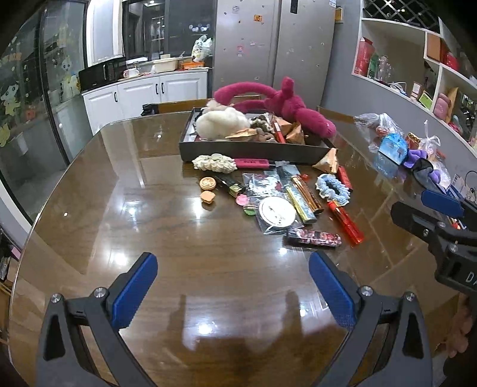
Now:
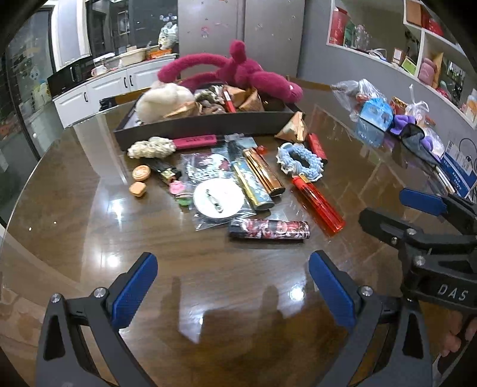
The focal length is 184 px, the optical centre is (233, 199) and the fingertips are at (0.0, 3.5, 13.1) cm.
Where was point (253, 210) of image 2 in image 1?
[302, 223]
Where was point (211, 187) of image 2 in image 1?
[272, 203]
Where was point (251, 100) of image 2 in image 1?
[295, 133]
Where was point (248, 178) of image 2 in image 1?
[298, 199]
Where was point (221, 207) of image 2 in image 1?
[282, 219]
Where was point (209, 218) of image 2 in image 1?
[273, 226]
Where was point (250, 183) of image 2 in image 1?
[300, 203]
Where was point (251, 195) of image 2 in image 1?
[301, 212]
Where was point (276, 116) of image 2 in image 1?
[316, 150]
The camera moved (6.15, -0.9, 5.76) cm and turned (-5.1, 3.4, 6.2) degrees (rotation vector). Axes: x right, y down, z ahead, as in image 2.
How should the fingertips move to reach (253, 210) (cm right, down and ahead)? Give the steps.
Same point in image 1: (302, 223)
Lens distortion: too large to triangulate
Depth by eye ≈ 18.7 cm
Right of the camera = (x - centre x) * depth / focal length = (253 - 233) * 18.7 / 184 = 2.0 cm
Down from the camera = (y - centre y) * depth / focal length = (210 - 199) * 18.7 / 184 = 1.1 cm
Offset = (right, down, depth) - fingertips = (2.0, 1.1, 18.7) - (0.0, 3.5, 13.1) = (2.0, -2.4, 5.6) cm
Between the fingers? no
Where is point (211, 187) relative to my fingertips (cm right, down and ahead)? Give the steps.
Same point in image 1: (272, 203)
Lens distortion: small
Without the rotation = (272, 203) rotated by (5.1, -3.4, -6.2) degrees = (260, 183)
Disparity in x = 260 - 211 = 49 px
Pixels from centre = 260 - 233 = 27 px
Depth = (focal length * move right - pixels from centre * move ahead) / disparity = (184 * 6.15 - 27 * 5.76) / 49 = (1131.6 - 155.52) / 49 = 976.08 / 49 = 19.9 cm
Right of the camera ≈ -2.5 cm
Down from the camera ≈ -1.2 cm
Offset = (right, down, depth) - fingertips = (-2.5, -1.2, 19.9) - (0.0, 3.5, 13.1) = (-2.5, -4.7, 6.8) cm
Between the fingers? no
